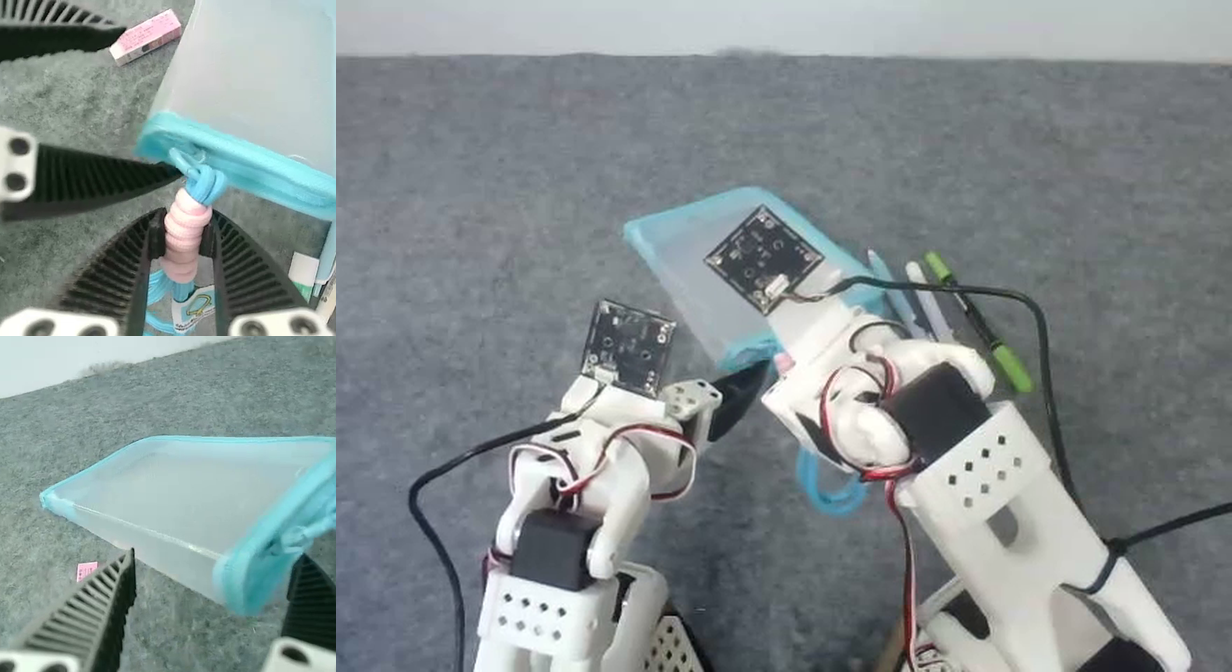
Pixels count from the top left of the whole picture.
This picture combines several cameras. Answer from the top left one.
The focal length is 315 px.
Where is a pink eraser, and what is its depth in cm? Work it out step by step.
Pixel: (146, 34)
Edge pixels: (111, 54), (178, 21)
Size in the image = √((178 − 111)² + (54 − 21)²) = 75 px
Actual size ≈ 6.1 cm
Distance from the camera = focal length × actual size ÷ size in the image = 315 × 6.1 ÷ 75 = 25.6 cm
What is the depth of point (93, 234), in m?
0.25
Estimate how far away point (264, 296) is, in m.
0.09
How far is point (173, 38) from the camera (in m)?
0.27
